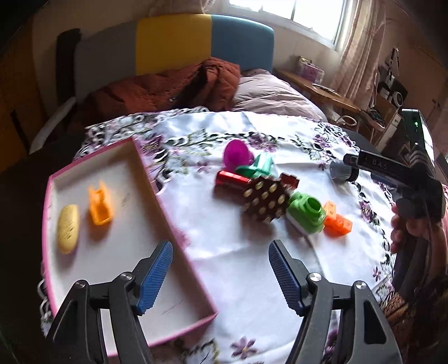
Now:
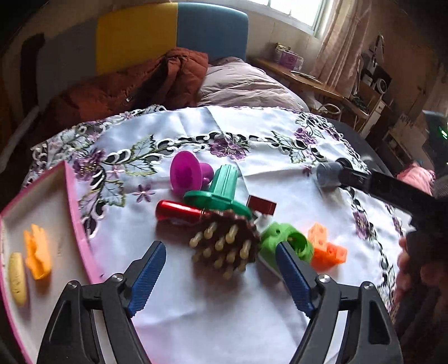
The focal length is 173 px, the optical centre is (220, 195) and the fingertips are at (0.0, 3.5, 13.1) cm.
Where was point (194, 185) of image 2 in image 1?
[243, 162]
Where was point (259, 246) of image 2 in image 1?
[288, 203]
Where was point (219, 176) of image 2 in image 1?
[260, 159]
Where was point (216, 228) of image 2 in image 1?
[263, 184]
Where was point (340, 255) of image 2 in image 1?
[346, 225]
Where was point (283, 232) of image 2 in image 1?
[304, 197]
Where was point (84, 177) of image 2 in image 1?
[146, 153]
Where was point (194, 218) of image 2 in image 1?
[244, 182]
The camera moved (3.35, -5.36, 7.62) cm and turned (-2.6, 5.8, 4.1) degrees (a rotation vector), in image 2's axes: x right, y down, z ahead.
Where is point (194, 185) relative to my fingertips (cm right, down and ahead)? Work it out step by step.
Match in image 1: (243, 162)
Lens distortion: small
Corrected for the turn = (243, 162) rotated by (2.6, -5.8, -4.1) degrees = (223, 153)
Parallax in y = 153 − 185 = -32 px
Pixels from centre = 153 − 195 = -42 px
Depth = (focal length × move down − pixels from centre × move ahead) / parallax = (173 × (-5.36) − (-42) × 7.62) / (-32) = (-927.28 − (-320.04)) / (-32) = -607.24 / (-32) = 19.0 cm
Right of the camera = (x − centre x) × depth / focal length = (194 − 220) × 19.0 / 173 = -2.9 cm
Down from the camera = (y − centre y) × depth / focal length = (185 − 195) × 19.0 / 173 = -1.1 cm
Offset = (right, down, depth) − fingertips = (-2.9, -1.1, 19.0) − (0.0, 3.5, 13.1) = (-2.9, -4.6, 5.9) cm
Would the fingertips close on that exact spot? no
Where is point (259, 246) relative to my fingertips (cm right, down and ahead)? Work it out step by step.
Match in image 1: (288, 203)
Lens distortion: small
Corrected for the turn = (288, 203) rotated by (2.6, -5.8, -4.1) degrees = (269, 191)
Parallax in y = 191 − 246 = -55 px
Pixels from centre = 191 − 195 = -4 px
Depth = (focal length × move down − pixels from centre × move ahead) / parallax = (173 × (-5.36) − (-4) × 7.62) / (-55) = (-927.28 − (-30.48)) / (-55) = -896.8 / (-55) = 16.3 cm
Right of the camera ≈ 3.9 cm
Down from the camera ≈ 5.1 cm
Offset = (right, down, depth) − fingertips = (3.9, 5.1, 16.3) − (0.0, 3.5, 13.1) = (3.9, 1.6, 3.2) cm
Would the fingertips close on that exact spot? no
